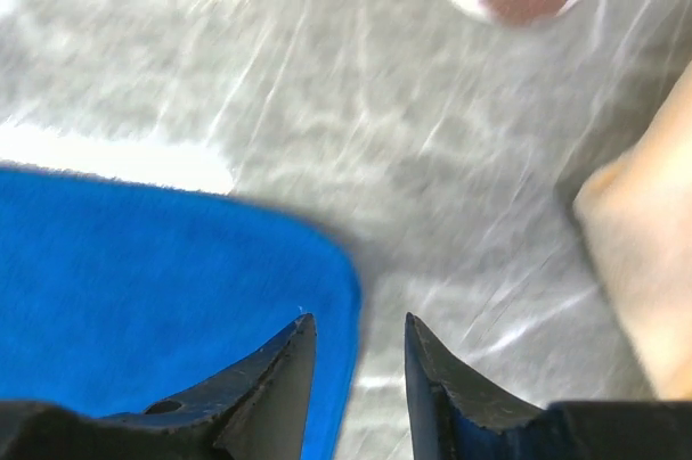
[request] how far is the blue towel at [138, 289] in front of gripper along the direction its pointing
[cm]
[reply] 3.1 centimetres ahead.
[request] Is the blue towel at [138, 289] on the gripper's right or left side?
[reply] I'd say left.
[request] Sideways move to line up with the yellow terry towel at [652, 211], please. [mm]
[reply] Maybe 94 millimetres right.
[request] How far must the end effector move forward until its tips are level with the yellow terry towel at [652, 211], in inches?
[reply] Looks like 1.0 inches.
